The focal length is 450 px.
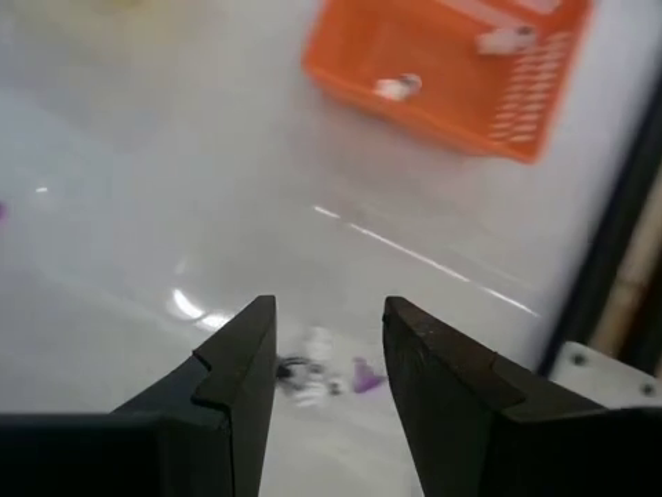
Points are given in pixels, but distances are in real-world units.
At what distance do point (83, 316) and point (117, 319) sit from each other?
0.023 metres

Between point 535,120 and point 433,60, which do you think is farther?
point 433,60

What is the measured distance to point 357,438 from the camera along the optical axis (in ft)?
1.060

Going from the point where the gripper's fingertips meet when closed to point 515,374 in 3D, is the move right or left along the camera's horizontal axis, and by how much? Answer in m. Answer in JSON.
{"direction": "right", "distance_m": 0.026}

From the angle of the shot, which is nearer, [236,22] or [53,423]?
[53,423]

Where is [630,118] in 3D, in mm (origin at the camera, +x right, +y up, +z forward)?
(221, 96, 346)

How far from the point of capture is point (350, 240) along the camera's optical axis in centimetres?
31.7

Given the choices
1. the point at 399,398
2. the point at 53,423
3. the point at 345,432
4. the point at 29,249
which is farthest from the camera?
the point at 345,432

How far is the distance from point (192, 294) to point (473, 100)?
239mm

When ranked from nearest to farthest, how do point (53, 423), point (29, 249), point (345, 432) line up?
1. point (53, 423)
2. point (29, 249)
3. point (345, 432)

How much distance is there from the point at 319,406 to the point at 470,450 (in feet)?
0.849

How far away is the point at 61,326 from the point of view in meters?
0.286

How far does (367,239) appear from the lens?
31.9 cm

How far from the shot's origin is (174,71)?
11.75 inches

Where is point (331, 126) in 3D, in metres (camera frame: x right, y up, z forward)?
(0.000, 0.085, 0.316)

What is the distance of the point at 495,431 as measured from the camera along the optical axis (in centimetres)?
6.3

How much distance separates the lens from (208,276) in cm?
30.1

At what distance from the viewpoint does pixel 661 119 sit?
33.4 centimetres

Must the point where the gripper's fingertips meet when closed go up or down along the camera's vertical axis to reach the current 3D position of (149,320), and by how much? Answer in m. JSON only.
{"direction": "down", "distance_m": 0.031}

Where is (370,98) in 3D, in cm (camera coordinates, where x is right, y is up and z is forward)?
(2.2, 8.7, 26.2)

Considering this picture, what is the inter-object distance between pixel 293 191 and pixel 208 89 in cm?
9.0

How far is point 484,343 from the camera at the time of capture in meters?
0.332

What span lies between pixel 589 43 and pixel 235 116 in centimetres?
26.6

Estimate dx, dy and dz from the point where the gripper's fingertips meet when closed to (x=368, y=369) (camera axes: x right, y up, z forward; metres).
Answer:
(0.023, -0.067, 0.209)

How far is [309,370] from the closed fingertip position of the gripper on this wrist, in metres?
0.212

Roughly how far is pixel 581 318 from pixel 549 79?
165mm

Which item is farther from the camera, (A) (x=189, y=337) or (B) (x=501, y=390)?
(A) (x=189, y=337)
